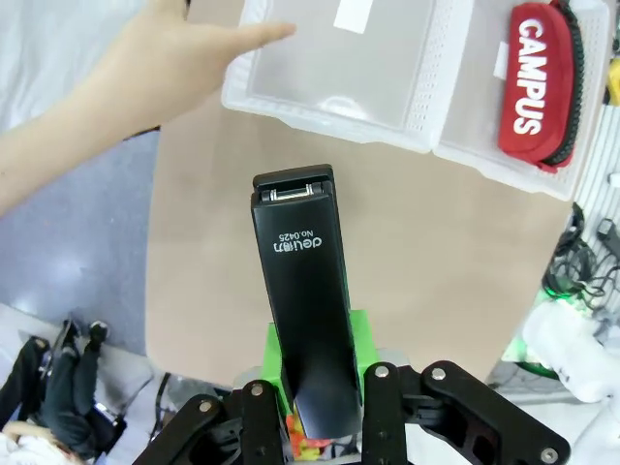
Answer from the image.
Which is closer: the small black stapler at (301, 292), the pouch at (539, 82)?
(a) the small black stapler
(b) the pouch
a
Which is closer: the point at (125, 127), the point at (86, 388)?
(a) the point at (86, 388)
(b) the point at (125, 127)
b
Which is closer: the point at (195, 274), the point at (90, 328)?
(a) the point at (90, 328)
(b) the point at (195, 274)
b
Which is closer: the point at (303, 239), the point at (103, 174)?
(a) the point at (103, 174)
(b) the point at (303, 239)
b
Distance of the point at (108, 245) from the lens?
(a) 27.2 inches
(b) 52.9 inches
b
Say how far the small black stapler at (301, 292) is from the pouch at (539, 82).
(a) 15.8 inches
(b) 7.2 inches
a
